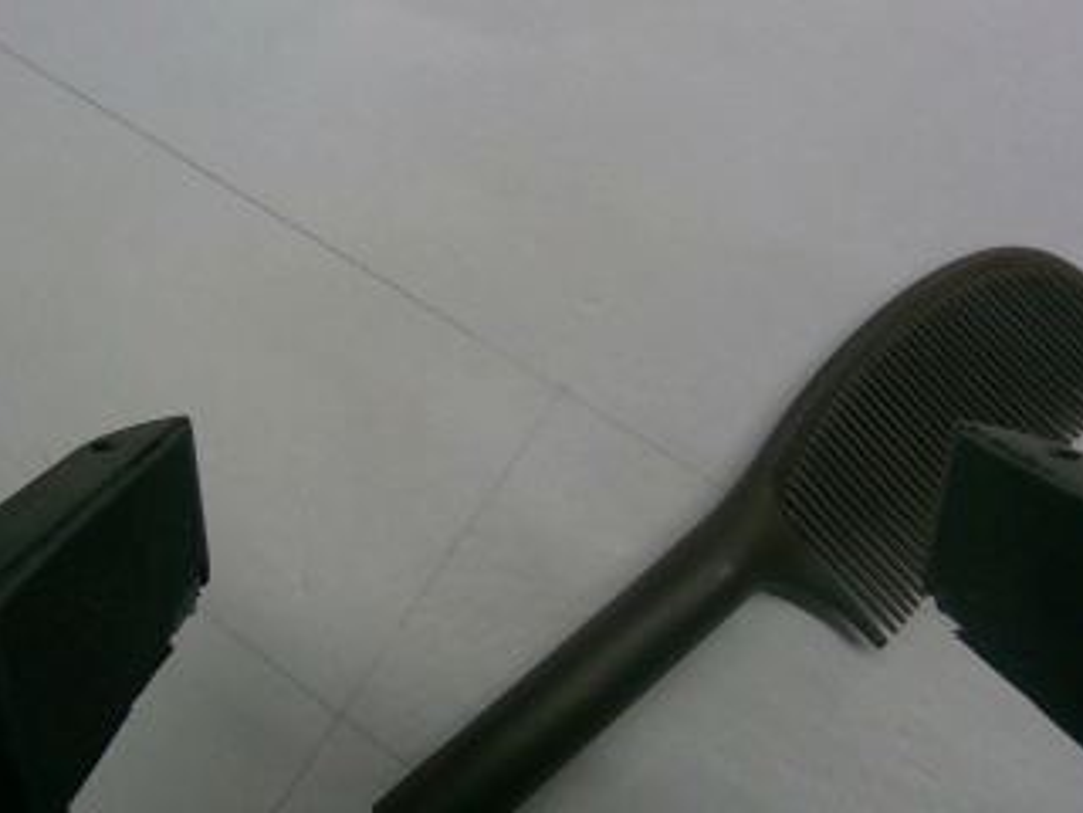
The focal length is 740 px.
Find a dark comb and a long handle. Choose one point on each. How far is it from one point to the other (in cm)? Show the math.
Dark comb: pixel (1003, 347), depth ≈ 17.3 cm
Long handle: pixel (512, 750), depth ≈ 14.6 cm
Difference in the image plane ≈ 14.4 cm
Depth difference = 17.3 - 14.6 = 2.7 cm
Straight-line distance = sqrt(difference in the image plane^2 + depth difference^2) = sqrt(14.4^2 + 2.7^2) = 14.7 cm
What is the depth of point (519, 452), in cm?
17.9
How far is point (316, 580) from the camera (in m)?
0.17
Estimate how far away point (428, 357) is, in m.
0.19
